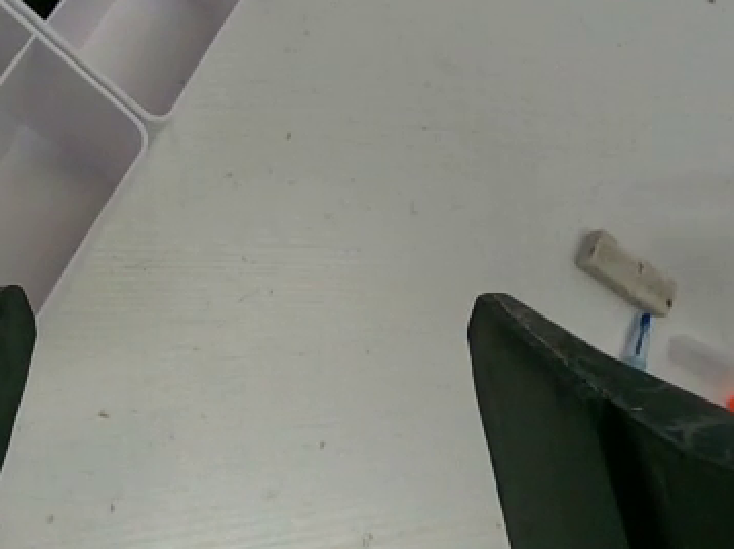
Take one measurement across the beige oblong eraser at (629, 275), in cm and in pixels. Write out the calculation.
True size ≈ 5.5 cm
Edges: (583, 243), (671, 303)
Size in the image = √((671 − 583)² + (303 − 243)²) = 107 px
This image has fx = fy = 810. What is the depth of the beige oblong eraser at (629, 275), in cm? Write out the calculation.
Distance = focal length × true size ÷ size in the image = 810 × 5.5 ÷ 107 = 41.6 cm
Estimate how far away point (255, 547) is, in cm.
33.0
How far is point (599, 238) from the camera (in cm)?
40.6
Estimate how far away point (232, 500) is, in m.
0.331
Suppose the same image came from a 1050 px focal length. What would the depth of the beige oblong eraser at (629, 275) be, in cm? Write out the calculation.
Distance = focal length × true size ÷ size in the image = 1050 × 5.5 ÷ 107 = 54.0 cm
